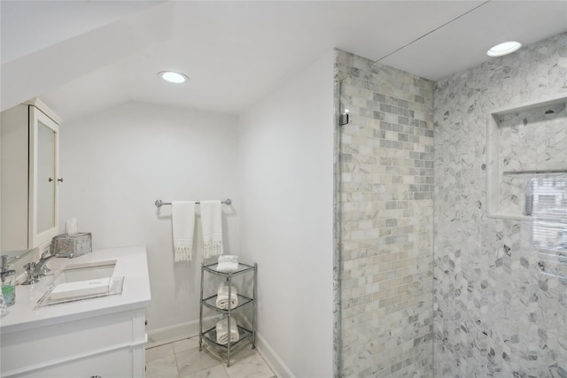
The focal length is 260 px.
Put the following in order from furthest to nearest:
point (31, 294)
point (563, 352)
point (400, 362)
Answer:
point (400, 362), point (31, 294), point (563, 352)

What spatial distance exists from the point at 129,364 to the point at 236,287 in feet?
4.50

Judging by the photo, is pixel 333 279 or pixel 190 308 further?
pixel 190 308

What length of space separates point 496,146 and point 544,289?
622mm

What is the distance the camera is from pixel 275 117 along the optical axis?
6.41 ft

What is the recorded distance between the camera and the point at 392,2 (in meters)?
1.01

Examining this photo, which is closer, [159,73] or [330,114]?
[330,114]

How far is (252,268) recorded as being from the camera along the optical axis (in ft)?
7.39

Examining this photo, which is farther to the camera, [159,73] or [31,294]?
[159,73]

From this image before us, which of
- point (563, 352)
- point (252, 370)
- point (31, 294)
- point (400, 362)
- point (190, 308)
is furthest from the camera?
point (190, 308)

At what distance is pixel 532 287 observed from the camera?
41.8 inches

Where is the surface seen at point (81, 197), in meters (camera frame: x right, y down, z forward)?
(-1.62, 0.07, 2.05)

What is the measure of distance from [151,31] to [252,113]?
4.09 ft

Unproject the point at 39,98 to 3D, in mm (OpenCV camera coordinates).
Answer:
(-1259, -466, 1317)

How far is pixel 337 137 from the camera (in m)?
1.37

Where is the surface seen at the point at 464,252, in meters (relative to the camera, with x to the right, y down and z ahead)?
(0.97, 0.34, 1.36)

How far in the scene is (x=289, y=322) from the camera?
5.88 ft

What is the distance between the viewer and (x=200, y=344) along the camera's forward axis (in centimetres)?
221

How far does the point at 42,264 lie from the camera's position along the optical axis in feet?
4.73

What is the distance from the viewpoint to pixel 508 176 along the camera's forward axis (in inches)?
44.2

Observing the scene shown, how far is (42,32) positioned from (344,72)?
48.5 inches

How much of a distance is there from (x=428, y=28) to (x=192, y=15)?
1.06 m

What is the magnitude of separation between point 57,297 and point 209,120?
5.94 feet
